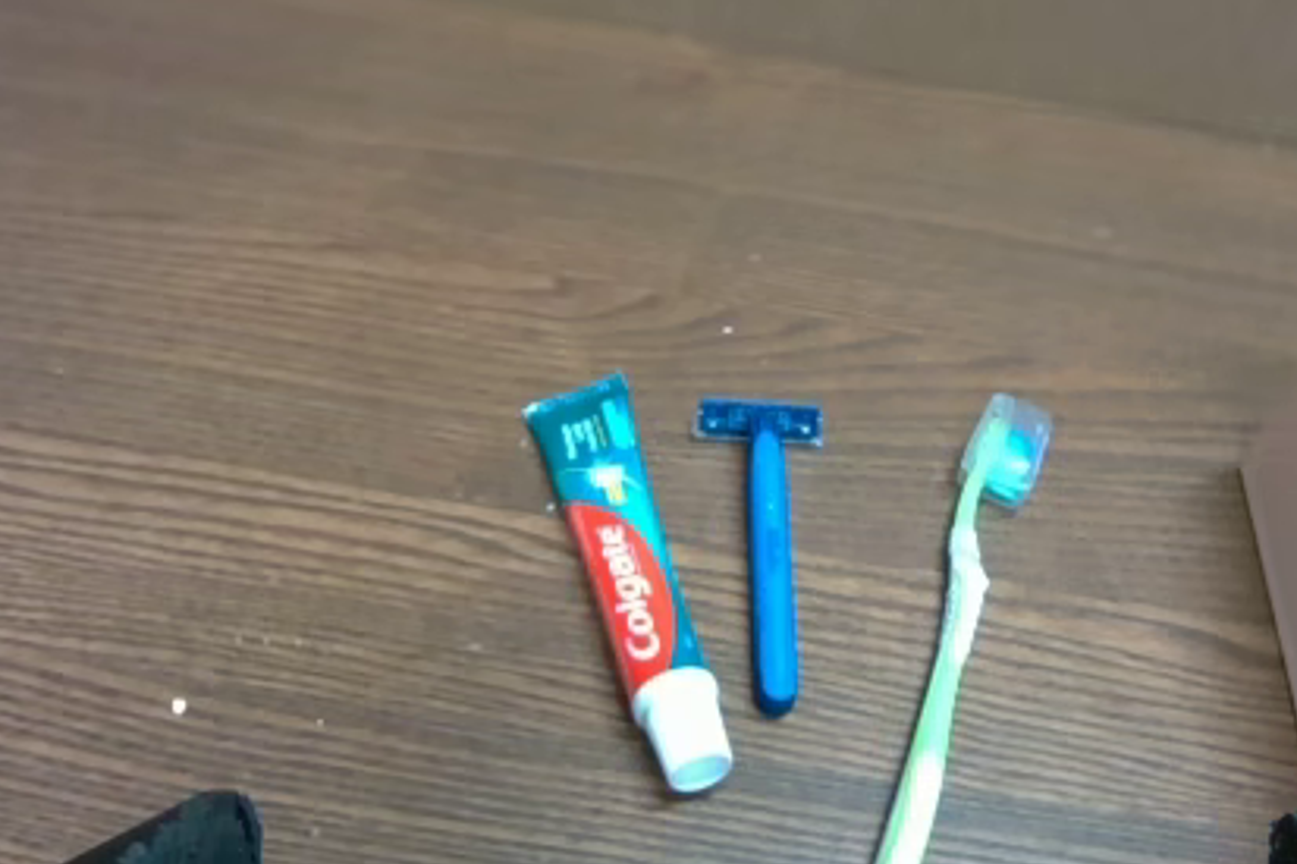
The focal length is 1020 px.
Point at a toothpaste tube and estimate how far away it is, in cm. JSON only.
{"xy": [582, 422], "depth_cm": 31.8}
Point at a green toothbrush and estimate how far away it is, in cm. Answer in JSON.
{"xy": [1012, 432], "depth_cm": 34.4}
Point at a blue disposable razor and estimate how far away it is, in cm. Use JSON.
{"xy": [770, 422], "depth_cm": 33.2}
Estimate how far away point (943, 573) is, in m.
0.308
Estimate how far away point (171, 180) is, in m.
0.397
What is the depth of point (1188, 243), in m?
0.478
